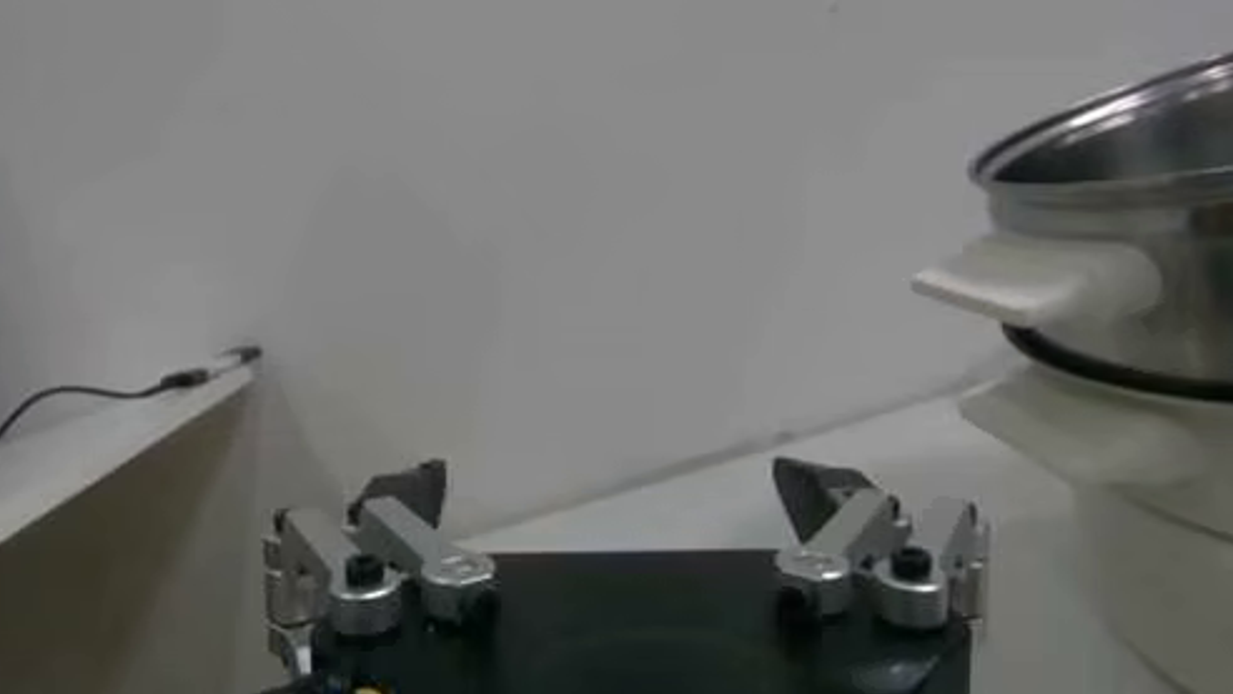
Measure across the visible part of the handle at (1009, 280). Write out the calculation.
Physical span ~ 8.6 cm
Endpoints: (918, 273), (1158, 292)
Span in pixels = sqrt((1158 - 918)**2 + (292 - 273)**2) = 241 px
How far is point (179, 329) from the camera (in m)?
0.715
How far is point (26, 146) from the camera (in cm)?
69.3
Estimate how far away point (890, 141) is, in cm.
64.2
